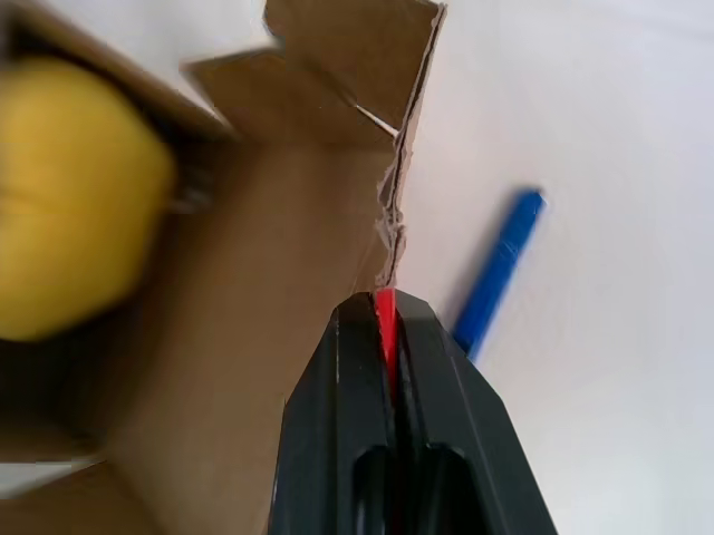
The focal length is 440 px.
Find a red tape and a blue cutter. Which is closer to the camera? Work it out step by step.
Red tape: at (385, 323), depth ≈ 7.4 cm
Blue cutter: at (498, 273), depth ≈ 21.7 cm
Compare the depths: 7.4 < 21.7
Closer: red tape
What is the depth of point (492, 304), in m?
0.210
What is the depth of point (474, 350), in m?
0.204
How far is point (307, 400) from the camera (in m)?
0.063
